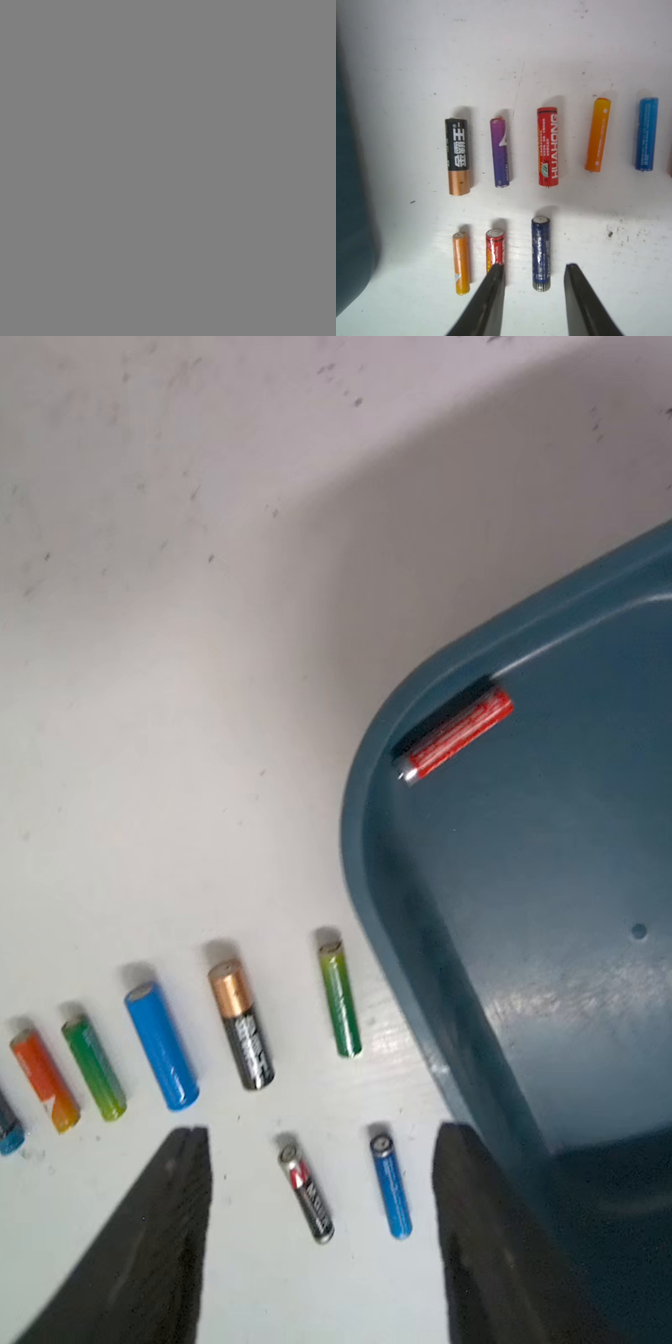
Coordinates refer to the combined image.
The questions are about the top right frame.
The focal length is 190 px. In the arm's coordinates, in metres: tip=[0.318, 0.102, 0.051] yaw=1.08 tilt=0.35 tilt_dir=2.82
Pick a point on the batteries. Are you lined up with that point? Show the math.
Batteries: at (547, 147)
Going straight down, the gripper lands at: (534, 241)
Offset right in the image ≈ 0.008 m
Offset up in the image ≈ 0.060 m
Image right, in the arm's axes = (cos(yaw), sin(yaw)) = (cos(1.08), sin(1.08)) = (0.471, 0.882)
Image up, in the arm's axes = (-sin(yaw), cos(yaw)) = (-0.882, 0.471)
Move = offset right × image right + offset up × image up = 0.008 × (0.471, 0.882) + 0.060 × (-0.882, 0.471) = (-0.049, 0.035) m
Target = tip + move = (0.318, 0.102) + (-0.049, 0.035) = (0.269, 0.137) m
Length of the move = √((-0.049)² + 0.035²) = 0.060 m
Lined up (within 0.02 m)? 0.060 ≥ 0.02, so no
